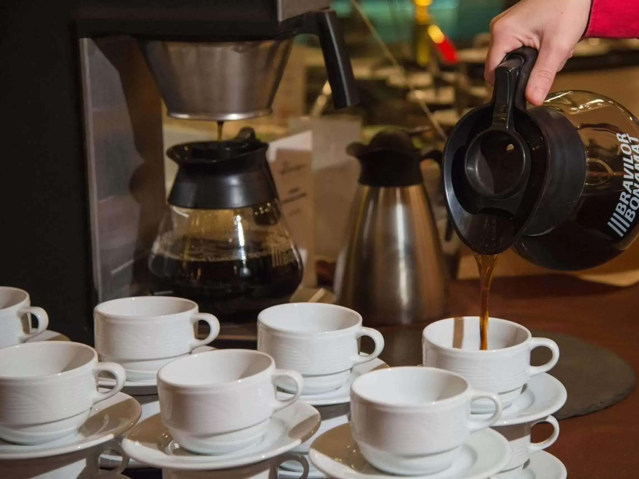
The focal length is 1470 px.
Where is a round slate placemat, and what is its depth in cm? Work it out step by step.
Pixel: (572, 370)
Edge pixels: (386, 342), (634, 382)
Span in the image = sqrt((634 - 386)^2 + (382 - 342)^2) = 251 px
Actual span: about 24.2 cm
Distance = focal length * actual span / span in the image = 1470 * 24.2 / 251 = 141.7 cm
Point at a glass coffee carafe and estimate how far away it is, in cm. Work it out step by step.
Pixel: (224, 232)
Edge pixels: (216, 141), (234, 320)
Span in the image = sqrt((234 - 216)^2 + (320 - 141)^2) = 180 px
Actual span: about 18.2 cm
Distance = focal length * actual span / span in the image = 1470 * 18.2 / 180 = 148.6 cm
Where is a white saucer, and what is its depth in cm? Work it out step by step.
Pixel: (179, 458)
Edge pixels: (127, 453), (317, 428)
Span in the image = sqrt((317 - 127)^2 + (453 - 428)^2) = 192 px
Actual span: about 14.5 cm
Distance = focal length * actual span / span in the image = 1470 * 14.5 / 192 = 111.0 cm
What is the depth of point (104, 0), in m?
1.435
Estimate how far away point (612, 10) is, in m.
1.352
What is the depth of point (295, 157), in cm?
168.7
